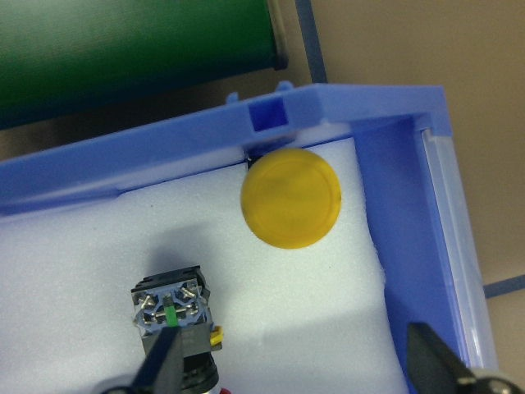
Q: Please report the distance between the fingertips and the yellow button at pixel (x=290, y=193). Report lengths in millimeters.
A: 61
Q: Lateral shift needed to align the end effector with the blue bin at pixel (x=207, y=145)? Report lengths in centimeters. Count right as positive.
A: -3
